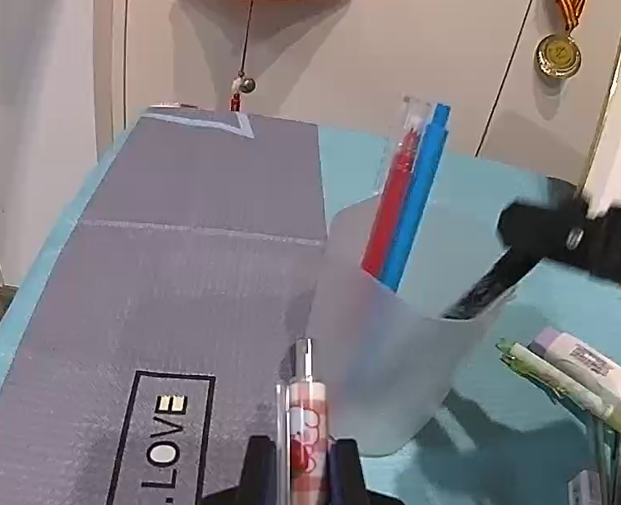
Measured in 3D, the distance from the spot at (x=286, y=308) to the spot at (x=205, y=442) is 9.7 cm.
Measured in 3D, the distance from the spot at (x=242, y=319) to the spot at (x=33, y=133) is 56.7 cm.
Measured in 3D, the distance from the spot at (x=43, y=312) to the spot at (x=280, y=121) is 30.3 cm.
